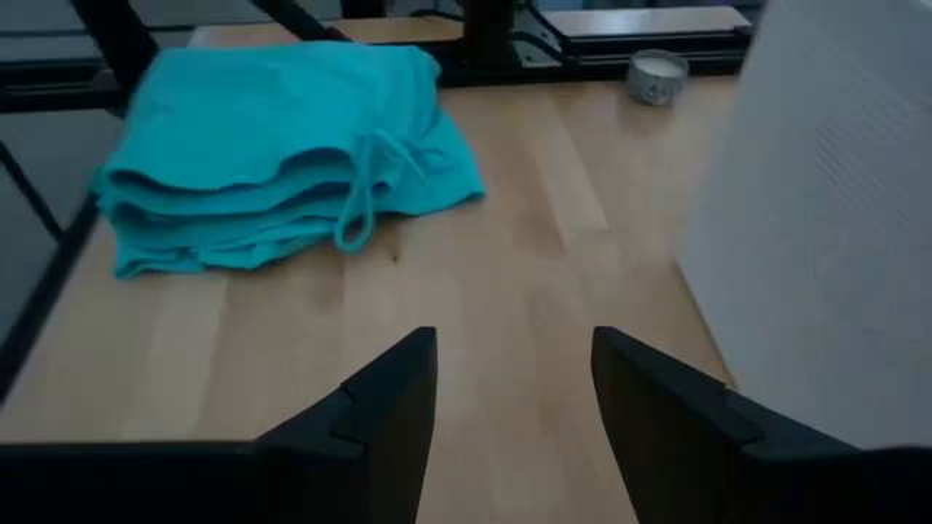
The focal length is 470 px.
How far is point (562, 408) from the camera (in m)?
0.297
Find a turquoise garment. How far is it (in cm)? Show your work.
Position in the image: (278, 152)
Opposite edges: (100, 167), (463, 139)
Span in the image = √((463 − 100)² + (167 − 139)²) = 364 px
Actual span ≈ 27.7 cm
Depth = focal length × actual span / span in the image = 470 × 27.7 / 364 = 35.8 cm
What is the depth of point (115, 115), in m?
0.496
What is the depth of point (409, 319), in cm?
33.7
